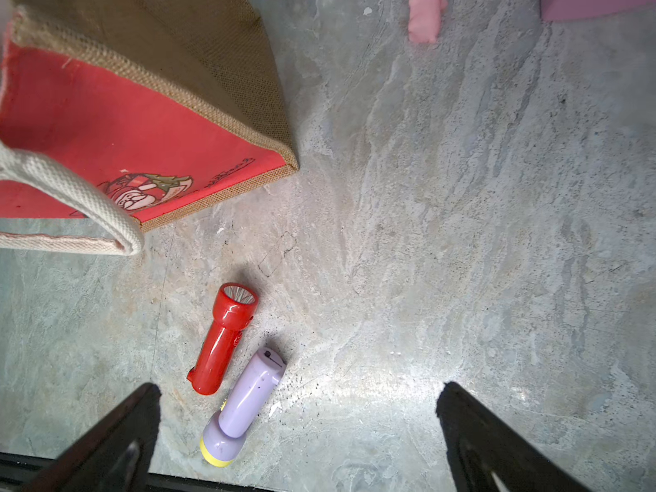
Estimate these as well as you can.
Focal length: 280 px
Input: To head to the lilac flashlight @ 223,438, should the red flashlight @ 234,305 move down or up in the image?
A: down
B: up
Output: A: down
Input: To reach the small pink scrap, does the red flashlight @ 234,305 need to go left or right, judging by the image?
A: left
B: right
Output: B: right
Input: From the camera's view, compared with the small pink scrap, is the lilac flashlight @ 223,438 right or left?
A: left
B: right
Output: A: left
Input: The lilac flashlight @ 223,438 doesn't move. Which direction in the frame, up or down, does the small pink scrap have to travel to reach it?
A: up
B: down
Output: B: down
